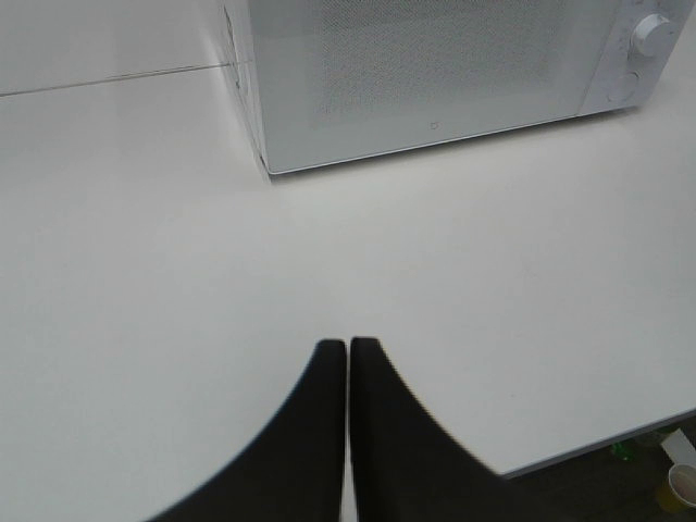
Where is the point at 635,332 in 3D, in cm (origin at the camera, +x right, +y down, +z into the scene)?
(22.5, 7.4, 42.1)

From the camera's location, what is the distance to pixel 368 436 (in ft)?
0.267

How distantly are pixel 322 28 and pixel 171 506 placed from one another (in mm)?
349

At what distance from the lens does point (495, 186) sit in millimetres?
530

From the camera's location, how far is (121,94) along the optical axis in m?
0.633

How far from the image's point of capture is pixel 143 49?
69.9 centimetres

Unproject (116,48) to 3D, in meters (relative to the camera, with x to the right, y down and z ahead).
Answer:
(-0.296, -0.244, 0.701)

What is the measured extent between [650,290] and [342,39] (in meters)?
0.326

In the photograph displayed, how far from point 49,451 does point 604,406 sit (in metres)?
0.378

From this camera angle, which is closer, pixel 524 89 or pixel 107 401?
pixel 107 401

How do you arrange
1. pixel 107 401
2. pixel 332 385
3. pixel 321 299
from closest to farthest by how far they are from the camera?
pixel 332 385 < pixel 107 401 < pixel 321 299

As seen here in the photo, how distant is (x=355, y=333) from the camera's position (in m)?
0.418

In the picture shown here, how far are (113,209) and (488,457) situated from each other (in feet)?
1.272

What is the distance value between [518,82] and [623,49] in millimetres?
111

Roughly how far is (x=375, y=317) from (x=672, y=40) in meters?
0.410

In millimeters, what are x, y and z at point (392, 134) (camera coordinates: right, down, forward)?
(45, -100, 520)

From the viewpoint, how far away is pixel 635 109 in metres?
0.615

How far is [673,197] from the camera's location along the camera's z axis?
1.708 ft

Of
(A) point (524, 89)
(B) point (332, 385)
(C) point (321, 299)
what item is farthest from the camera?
(A) point (524, 89)

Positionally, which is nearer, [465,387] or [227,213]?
[465,387]

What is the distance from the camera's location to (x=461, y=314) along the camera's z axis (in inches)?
16.91

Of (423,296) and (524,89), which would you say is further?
(524,89)

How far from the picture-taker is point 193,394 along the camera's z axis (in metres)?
0.384
